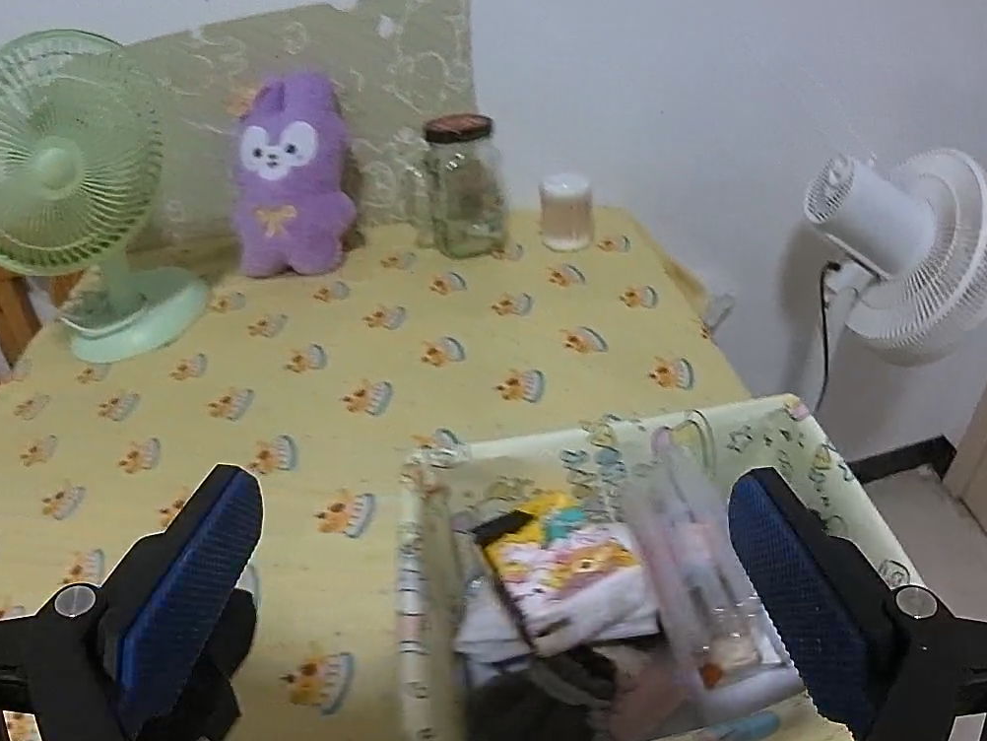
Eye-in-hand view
Input: What depth direction, closer to the camera or farther from it, takes the jar at (468, 214) to the green desk fan at (52, 147)?
Output: closer
Input: in this photo, which way does the green desk fan at (52, 147) have to slide to end up at the white fan at (928, 236): right or left?
Output: right
Input: With the white fan at (928, 236) as the goal, is the required motion of the fabric bin at (457, 485) to the left or to the right in the image?
Output: right
Input: The jar at (468, 214) stays put; to reach it, must the fabric bin at (457, 485) move farther from the camera or closer to it?
Output: farther
Input: If the jar at (468, 214) were picked up and set down at the white fan at (928, 236), which way would it have moved across the image: left or right?
Output: right
Input: For the jar at (468, 214) to reach the fabric bin at (457, 485), which vertical direction in the image does it need to move?
Output: down
Input: Take the fabric bin at (457, 485) as the reference point: in the frame, is the green desk fan at (52, 147) up or down from it?
Output: up
Input: Quick check: is the jar at (468, 214) more than 5cm wide? Return a boolean.
Output: true
